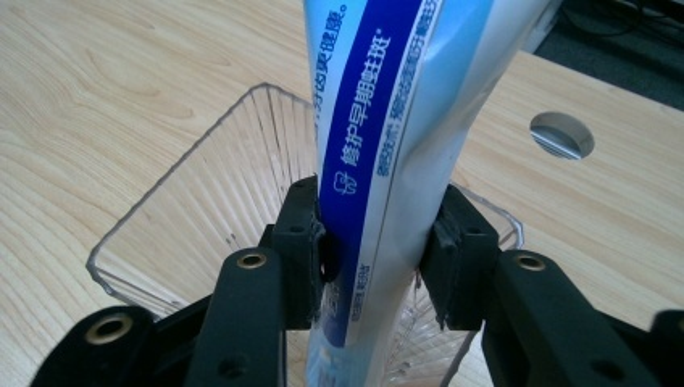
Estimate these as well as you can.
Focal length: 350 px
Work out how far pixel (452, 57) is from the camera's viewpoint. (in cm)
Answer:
About 5.6 centimetres.
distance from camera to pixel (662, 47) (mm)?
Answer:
The depth is 1366 millimetres.
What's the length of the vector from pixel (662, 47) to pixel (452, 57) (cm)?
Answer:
Looks like 188.4 centimetres.
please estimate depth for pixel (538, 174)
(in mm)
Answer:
Around 259 millimetres.
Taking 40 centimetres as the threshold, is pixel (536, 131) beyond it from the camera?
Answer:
No
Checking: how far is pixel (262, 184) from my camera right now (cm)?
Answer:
Estimated at 17.1 centimetres.
